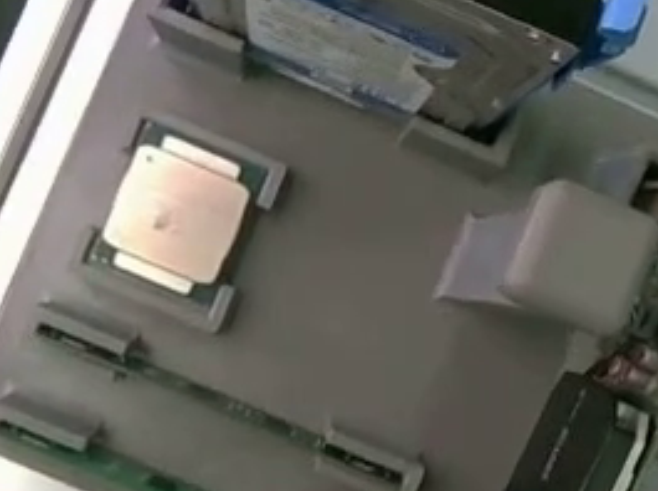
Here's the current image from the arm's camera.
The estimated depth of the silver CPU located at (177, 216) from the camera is 33.9 centimeters.
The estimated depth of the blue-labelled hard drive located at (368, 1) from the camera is 23.5 centimeters.
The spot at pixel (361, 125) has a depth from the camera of 35.7 centimeters.
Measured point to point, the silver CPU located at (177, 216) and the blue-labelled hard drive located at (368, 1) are 13.1 centimeters apart.
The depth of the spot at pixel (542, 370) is 35.7 centimeters.
